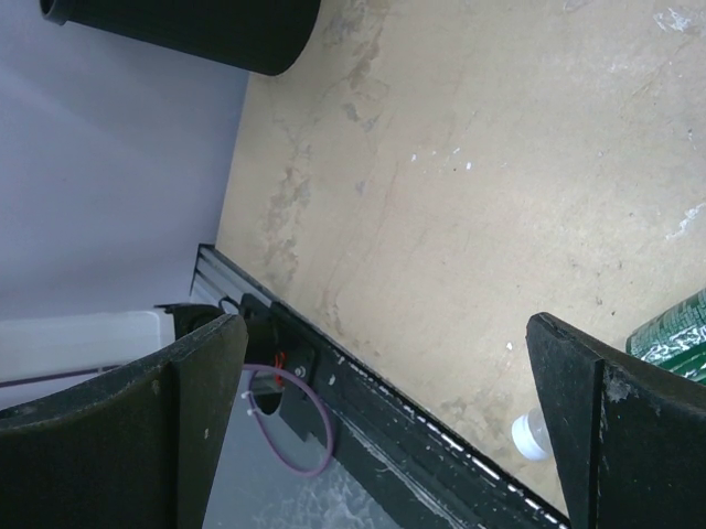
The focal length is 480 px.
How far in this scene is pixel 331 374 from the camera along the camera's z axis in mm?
561

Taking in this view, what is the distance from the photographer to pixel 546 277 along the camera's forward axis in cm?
36.3

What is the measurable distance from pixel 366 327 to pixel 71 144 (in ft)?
1.662

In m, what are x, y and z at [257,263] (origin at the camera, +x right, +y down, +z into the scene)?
(-0.139, -0.001, 0.718)

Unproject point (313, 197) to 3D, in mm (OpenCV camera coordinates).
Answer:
(-49, -85, 616)

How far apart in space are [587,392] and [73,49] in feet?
2.535

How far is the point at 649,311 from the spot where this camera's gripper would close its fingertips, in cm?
24.4

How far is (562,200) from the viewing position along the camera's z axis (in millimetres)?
357

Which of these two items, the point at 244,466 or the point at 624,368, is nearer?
the point at 624,368

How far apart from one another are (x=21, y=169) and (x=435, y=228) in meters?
0.579

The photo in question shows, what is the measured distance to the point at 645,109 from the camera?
313 mm

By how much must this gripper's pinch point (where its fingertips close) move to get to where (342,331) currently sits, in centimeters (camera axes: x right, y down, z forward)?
(-2.2, 6.0, 40.7)

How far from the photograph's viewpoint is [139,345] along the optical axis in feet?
1.707

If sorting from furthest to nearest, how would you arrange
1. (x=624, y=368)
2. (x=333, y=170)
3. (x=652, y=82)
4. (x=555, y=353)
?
(x=333, y=170) → (x=652, y=82) → (x=555, y=353) → (x=624, y=368)

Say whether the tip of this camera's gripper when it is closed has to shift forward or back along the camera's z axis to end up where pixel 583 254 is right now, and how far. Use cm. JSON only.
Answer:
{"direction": "forward", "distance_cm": 19.3}

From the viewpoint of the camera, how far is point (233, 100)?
80.6 centimetres

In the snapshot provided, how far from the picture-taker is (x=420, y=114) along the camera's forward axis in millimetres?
479

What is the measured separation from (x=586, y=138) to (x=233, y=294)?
569mm

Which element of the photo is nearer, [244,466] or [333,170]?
[333,170]

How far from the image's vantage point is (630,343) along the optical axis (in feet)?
0.861

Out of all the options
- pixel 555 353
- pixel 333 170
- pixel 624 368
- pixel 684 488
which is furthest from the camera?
pixel 333 170

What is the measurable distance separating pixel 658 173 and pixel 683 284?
0.076 metres

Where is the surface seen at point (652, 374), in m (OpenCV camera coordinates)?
(0.060, 0.022, 0.090)

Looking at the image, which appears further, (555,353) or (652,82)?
(652,82)

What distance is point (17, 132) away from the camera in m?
0.660

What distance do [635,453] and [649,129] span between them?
0.303m

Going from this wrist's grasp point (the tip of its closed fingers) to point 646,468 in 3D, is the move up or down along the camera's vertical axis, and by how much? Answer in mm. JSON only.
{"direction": "down", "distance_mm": 17}
